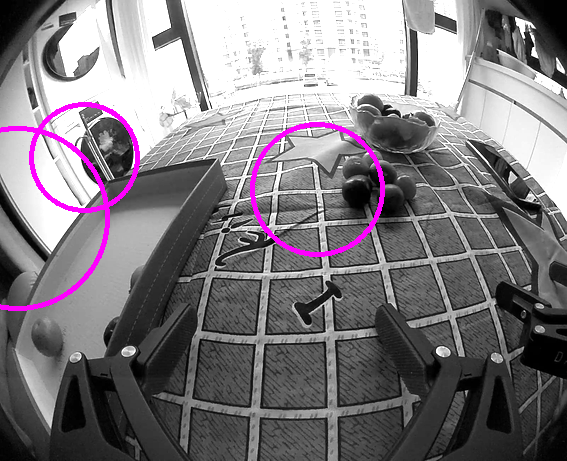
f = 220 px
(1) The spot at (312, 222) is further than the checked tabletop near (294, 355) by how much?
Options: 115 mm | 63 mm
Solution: 63 mm
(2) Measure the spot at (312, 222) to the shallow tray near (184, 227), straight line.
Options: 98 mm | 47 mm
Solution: 98 mm
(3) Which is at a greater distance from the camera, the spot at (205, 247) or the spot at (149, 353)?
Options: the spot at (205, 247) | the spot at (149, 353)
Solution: the spot at (205, 247)
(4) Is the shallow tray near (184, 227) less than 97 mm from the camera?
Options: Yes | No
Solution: No
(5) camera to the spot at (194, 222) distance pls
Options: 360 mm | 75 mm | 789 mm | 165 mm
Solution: 165 mm
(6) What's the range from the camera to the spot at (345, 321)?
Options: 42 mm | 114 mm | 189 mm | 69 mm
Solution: 114 mm
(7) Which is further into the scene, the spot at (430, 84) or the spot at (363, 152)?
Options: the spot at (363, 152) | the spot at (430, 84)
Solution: the spot at (430, 84)
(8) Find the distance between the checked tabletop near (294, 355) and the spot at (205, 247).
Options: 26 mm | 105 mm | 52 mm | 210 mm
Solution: 105 mm
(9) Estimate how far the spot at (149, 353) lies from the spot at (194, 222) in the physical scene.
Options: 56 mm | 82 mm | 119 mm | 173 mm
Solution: 119 mm
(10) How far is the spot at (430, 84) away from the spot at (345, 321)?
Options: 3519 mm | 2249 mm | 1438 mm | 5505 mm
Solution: 2249 mm
